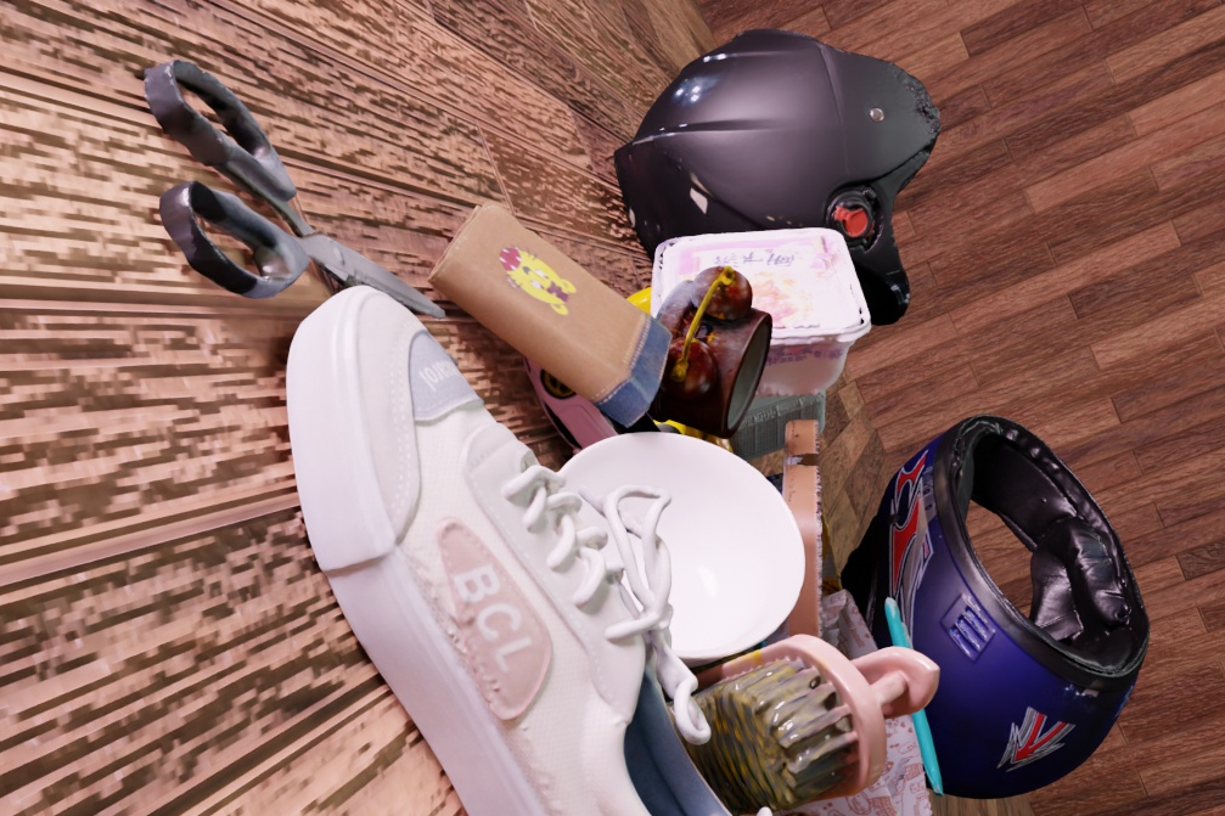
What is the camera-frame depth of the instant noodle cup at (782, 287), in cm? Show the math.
Edge pixels: (652, 312), (869, 312)
Physical span across the view ≈ 14.7 cm
Apparent span = 869 - 652 = 217 px
Focal length ≈ 1120 px
Distance from the camera = focal length * physical span / apparent span = 1120 * 14.7 / 217 = 75.9 cm
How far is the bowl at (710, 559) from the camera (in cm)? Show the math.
Edge pixels: (613, 436), (749, 649)
Physical span across the view ≈ 11.5 cm
Apparent span = sqrt((749 - 613)^2 + (649 - 436)^2) = 253 px
Distance from the camera = focal length * physical span / apparent span = 1120 * 11.5 / 253 = 50.9 cm
